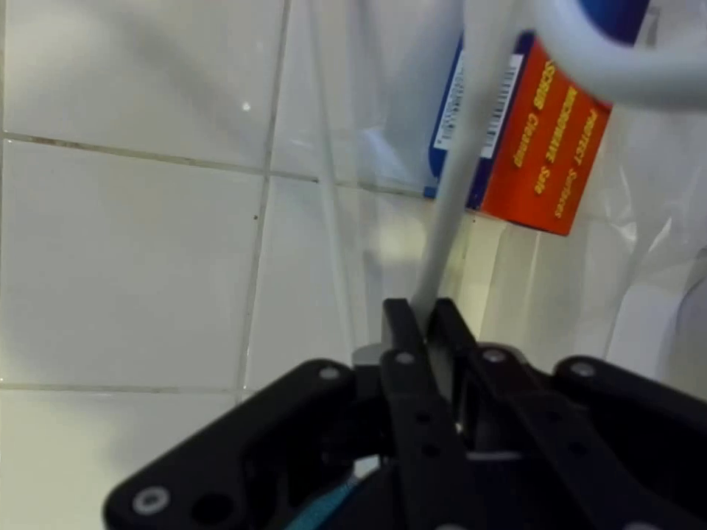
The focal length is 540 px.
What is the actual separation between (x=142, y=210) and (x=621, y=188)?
0.835 feet

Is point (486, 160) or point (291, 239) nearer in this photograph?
point (486, 160)

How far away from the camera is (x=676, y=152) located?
1.020ft

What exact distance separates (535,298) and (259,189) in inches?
6.70

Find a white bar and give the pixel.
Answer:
[454, 184]

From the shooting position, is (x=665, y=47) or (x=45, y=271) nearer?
(x=45, y=271)

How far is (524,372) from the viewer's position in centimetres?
12.3

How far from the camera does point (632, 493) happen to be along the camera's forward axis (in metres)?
0.078

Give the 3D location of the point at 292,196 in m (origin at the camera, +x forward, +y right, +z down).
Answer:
(0.258, -0.029, -0.033)

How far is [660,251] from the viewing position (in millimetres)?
332

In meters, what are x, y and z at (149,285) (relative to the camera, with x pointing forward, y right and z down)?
(0.247, -0.095, 0.009)

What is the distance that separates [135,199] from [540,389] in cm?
19.1

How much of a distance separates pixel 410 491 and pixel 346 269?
20.1cm

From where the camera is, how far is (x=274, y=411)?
0.105 meters

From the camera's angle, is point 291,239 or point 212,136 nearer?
point 212,136

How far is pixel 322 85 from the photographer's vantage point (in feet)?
0.817

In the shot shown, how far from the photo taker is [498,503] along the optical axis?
0.086 meters

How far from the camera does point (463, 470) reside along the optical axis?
84 millimetres
